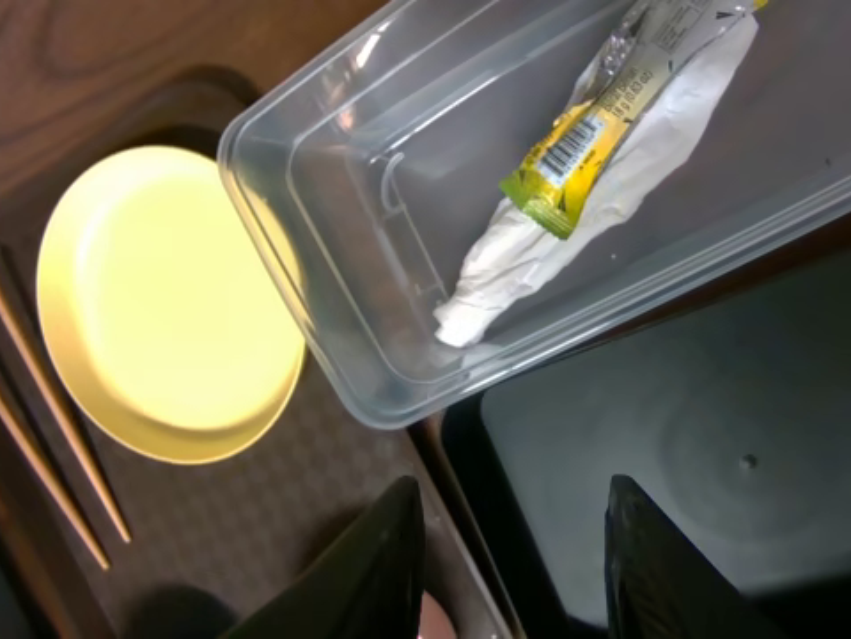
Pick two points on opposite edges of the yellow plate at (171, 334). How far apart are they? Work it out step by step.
Actual size ≈ 18.4 cm
Edge pixels: (87, 170), (230, 454)
Size in pixels = √((230 − 87)² + (454 − 170)²) = 318 px
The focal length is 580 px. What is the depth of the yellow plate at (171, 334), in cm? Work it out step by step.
Depth = focal length × actual size / size in pixels = 580 × 18.4 / 318 = 33.6 cm
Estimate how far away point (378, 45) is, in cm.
20.9
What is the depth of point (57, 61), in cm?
35.2
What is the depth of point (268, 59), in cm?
32.1
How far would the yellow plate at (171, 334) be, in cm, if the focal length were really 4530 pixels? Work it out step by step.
Depth = focal length × actual size / size in pixels = 4530 × 18.4 / 318 = 262.1 cm
